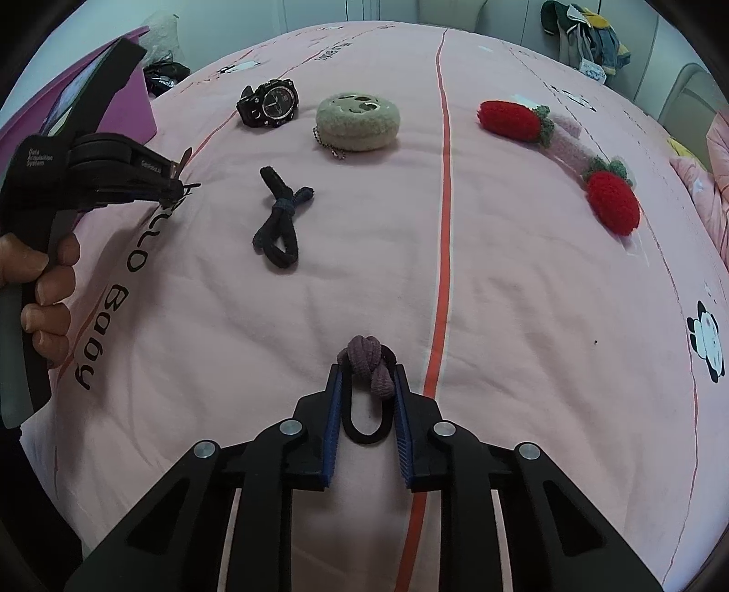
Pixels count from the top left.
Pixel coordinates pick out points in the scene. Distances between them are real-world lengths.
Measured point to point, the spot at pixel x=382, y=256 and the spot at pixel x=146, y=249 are 7.1 inches apart.
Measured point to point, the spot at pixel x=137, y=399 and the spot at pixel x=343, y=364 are 4.8 inches apart.
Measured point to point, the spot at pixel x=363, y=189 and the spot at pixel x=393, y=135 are 2.5 inches apart.
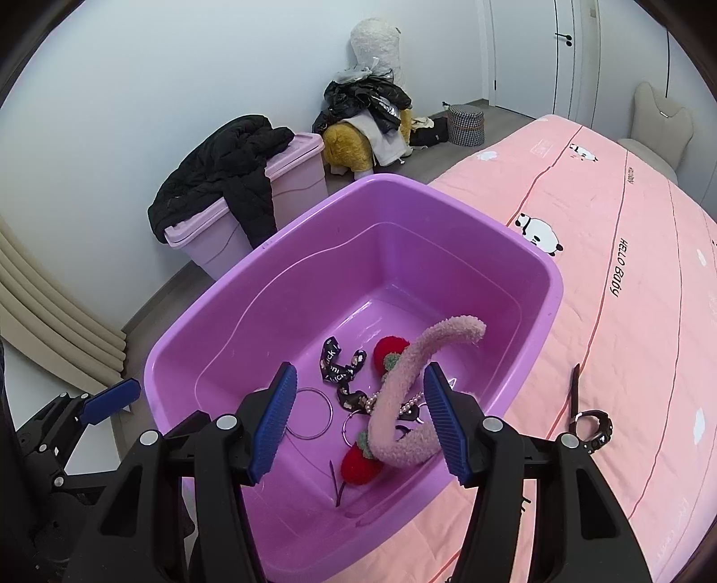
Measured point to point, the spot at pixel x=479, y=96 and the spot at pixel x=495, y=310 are 116.4 inches apart.
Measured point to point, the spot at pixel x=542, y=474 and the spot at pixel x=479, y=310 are 11.1 inches apart.
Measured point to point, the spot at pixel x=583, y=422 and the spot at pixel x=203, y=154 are 53.9 inches apart.
